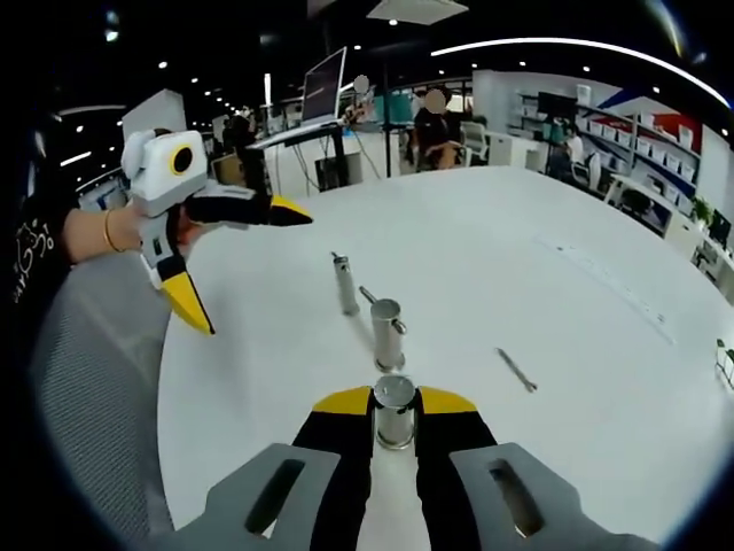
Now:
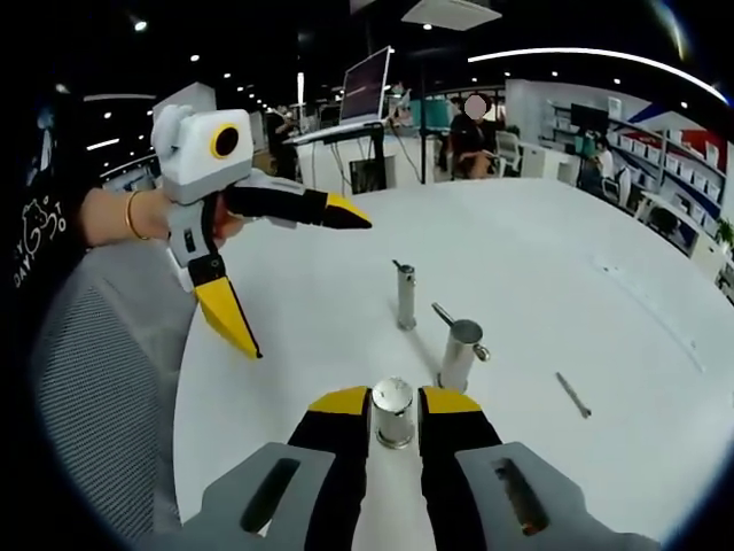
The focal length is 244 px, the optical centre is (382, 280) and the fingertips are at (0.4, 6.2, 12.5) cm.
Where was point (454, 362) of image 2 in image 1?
[387, 341]
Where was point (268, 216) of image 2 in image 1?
[224, 221]
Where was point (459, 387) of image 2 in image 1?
[395, 364]
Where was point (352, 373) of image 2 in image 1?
[305, 360]
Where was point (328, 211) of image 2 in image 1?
[273, 211]
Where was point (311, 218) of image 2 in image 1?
[259, 219]
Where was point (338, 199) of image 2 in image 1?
[283, 199]
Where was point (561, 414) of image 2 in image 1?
[502, 387]
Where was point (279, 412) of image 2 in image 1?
[245, 398]
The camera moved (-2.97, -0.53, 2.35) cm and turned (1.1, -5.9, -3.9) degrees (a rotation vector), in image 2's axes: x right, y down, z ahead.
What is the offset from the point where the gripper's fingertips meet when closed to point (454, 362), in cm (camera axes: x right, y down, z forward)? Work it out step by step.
Match in image 1: (387, 341)
Lens distortion: too large to triangulate
Estimated depth ≈ 13.7 cm
Right of the camera ≈ 4.4 cm
Down from the camera ≈ 5.0 cm
Offset = (right, down, depth) - fingertips = (4.4, 5.0, 13.7) - (0.4, 6.2, 12.5) = (4.0, -1.2, 1.2) cm
Between the fingers? maybe
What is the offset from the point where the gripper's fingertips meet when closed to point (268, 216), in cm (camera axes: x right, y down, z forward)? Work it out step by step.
Match in image 1: (224, 221)
Lens distortion: too large to triangulate
Estimated depth ≈ 19.5 cm
Right of the camera ≈ -10.1 cm
Down from the camera ≈ -5.7 cm
Offset = (right, down, depth) - fingertips = (-10.1, -5.7, 19.5) - (0.4, 6.2, 12.5) = (-10.5, -11.9, 7.0) cm
Between the fingers? no
